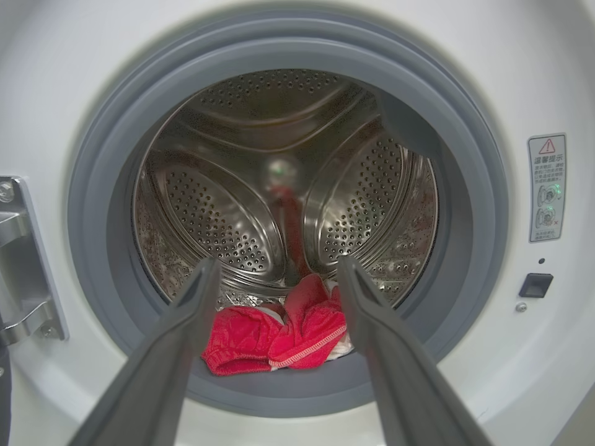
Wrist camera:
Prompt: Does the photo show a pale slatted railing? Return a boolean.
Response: false

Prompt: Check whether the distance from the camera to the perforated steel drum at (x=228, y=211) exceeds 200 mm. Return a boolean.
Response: true

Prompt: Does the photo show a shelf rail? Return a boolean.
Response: false

